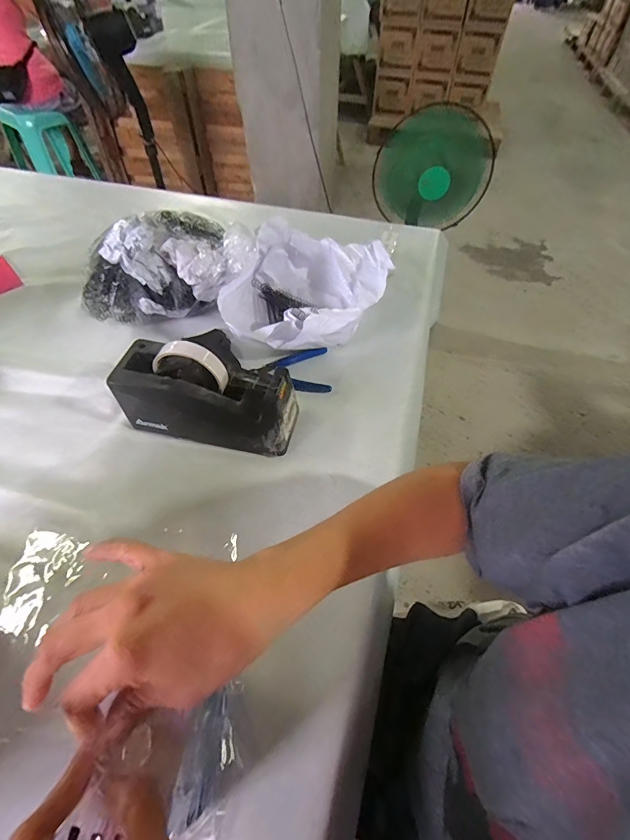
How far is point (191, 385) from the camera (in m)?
0.430
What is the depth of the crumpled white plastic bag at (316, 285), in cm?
61.3
